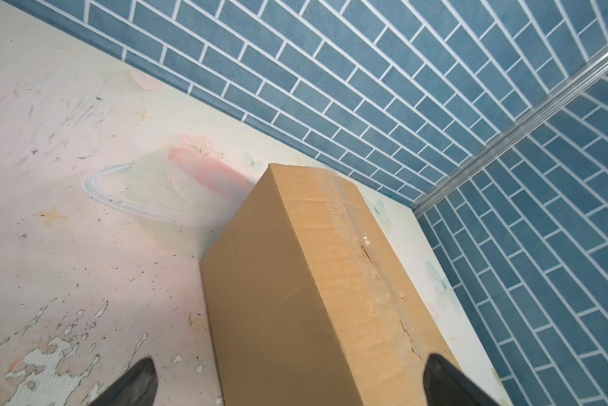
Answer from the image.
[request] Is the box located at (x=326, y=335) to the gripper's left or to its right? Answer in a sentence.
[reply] Horizontally, the box located at (x=326, y=335) is offset from the gripper to the right.
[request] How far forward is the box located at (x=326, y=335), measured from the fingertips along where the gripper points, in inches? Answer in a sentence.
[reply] In the gripper's forward direction, the gap from the tips to the box located at (x=326, y=335) measures 2 in.
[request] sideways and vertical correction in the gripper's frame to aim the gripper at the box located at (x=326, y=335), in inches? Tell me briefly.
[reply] The gripper should go 1 in right and 2 in down.
